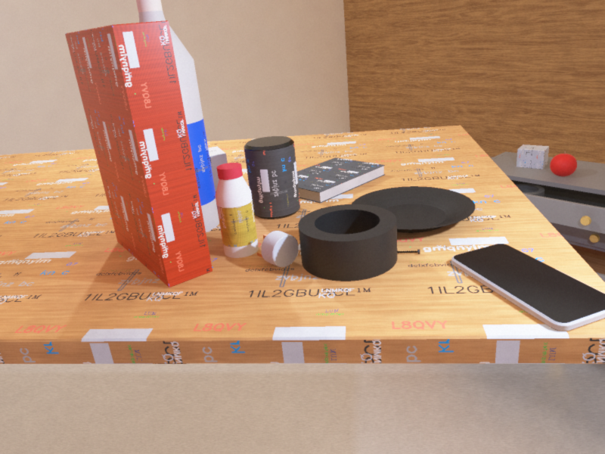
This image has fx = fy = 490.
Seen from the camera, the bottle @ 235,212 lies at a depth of 0.597 metres.
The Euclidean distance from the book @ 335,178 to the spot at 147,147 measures 0.394 metres.
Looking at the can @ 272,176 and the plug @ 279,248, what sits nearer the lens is the plug.
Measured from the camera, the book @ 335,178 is 0.835 metres away.
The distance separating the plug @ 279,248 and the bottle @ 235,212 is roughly 0.074 metres.
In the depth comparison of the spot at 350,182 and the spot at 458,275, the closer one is the spot at 458,275.
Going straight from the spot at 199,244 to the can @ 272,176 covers 0.179 metres.
